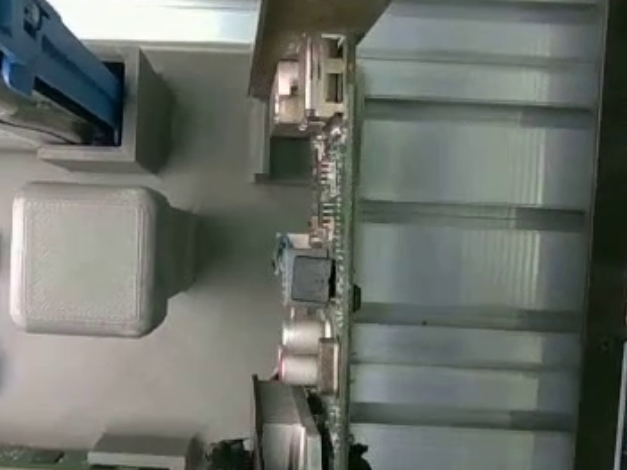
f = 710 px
distance camera to the spot at pixel (x=563, y=9) ... 27.6 centimeters
sensor-to-spot at pixel (x=397, y=134) distance ... 27.5 centimeters
range to the spot at pixel (x=456, y=451) ... 27.6 centimeters
